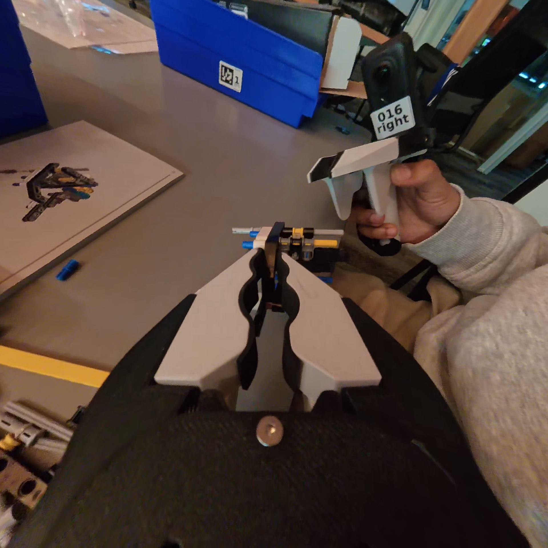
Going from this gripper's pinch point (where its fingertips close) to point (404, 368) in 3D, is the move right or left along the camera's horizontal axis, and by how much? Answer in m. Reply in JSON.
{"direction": "right", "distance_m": 0.038}

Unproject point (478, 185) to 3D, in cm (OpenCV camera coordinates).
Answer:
(240.9, -104.2, 270.4)

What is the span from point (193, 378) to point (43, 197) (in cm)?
22.4

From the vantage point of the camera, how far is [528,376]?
144 millimetres

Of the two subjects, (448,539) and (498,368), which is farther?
(498,368)

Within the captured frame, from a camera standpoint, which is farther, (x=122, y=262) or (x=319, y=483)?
(x=122, y=262)

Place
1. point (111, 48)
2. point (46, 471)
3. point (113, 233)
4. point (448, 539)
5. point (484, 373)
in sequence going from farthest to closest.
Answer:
point (111, 48), point (113, 233), point (484, 373), point (46, 471), point (448, 539)

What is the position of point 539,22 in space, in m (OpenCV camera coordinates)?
(1.108, -1.050, 0.958)

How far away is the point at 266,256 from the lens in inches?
5.29

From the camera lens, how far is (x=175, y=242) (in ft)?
0.67

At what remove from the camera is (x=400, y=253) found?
1.52m

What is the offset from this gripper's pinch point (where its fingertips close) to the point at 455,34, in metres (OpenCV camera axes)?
(1.441, -1.889, 1.673)

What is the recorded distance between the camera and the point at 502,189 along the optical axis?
2834 millimetres

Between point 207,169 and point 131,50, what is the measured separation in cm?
33.2

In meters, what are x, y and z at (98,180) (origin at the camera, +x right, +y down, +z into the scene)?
(-0.162, -0.086, 0.213)

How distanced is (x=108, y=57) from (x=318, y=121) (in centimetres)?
36.6

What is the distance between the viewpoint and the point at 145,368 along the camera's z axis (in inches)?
2.63

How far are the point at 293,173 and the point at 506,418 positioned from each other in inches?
12.38

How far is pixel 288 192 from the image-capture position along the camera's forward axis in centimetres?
29.4

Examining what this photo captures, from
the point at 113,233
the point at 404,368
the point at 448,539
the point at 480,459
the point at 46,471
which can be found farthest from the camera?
the point at 113,233

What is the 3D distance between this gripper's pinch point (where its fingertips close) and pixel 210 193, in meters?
0.14

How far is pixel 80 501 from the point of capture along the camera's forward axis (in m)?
0.04

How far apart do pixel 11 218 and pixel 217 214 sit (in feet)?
0.50

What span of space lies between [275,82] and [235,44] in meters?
0.08

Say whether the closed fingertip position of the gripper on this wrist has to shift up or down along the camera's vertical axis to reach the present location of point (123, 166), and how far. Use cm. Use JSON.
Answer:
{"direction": "up", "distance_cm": 9.4}

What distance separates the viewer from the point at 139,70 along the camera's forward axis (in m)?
0.37

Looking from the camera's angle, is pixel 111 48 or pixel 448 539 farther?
pixel 111 48
